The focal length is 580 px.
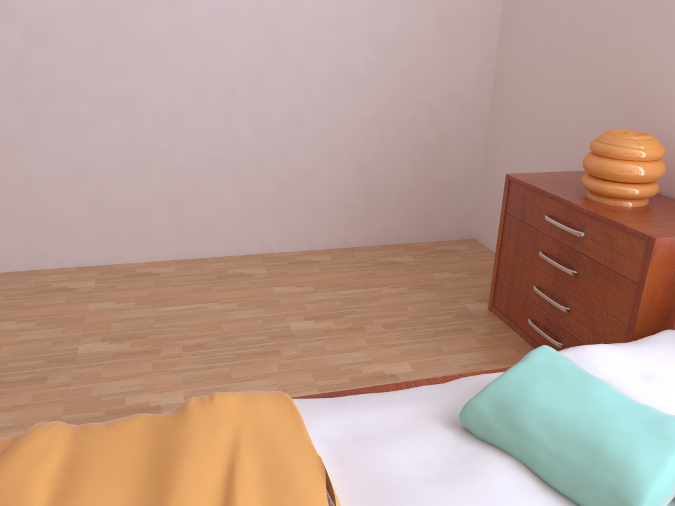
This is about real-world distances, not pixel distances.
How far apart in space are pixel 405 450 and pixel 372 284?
1.61 m

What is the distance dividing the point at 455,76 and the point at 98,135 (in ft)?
6.04

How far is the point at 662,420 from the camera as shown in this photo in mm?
1184

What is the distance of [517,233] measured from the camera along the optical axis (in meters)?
2.37

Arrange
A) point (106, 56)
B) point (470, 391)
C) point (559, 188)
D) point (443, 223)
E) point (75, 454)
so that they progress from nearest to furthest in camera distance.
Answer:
point (75, 454), point (470, 391), point (559, 188), point (106, 56), point (443, 223)

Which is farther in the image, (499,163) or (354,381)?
(499,163)

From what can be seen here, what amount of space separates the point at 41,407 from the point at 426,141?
227 centimetres

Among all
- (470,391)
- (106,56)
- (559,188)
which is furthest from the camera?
(106,56)

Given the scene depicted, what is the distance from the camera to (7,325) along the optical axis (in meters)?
2.36

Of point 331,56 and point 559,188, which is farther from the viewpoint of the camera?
point 331,56

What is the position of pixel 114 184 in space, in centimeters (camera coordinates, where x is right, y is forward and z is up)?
(-109, 285, 33)

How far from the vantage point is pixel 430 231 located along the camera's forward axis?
11.3 ft

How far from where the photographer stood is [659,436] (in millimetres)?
1143

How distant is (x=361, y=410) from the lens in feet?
4.51

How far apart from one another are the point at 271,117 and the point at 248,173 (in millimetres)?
309

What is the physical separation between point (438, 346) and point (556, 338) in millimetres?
441

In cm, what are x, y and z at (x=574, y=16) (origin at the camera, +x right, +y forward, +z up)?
(103, 255, 103)

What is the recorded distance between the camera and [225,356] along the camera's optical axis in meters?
2.19

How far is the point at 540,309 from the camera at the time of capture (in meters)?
2.26

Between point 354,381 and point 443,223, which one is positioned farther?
point 443,223

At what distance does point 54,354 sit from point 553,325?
1.86 metres

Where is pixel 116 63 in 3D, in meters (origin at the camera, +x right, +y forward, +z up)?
(-1.01, 2.67, 0.87)

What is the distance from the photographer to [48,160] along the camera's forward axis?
2.73 metres
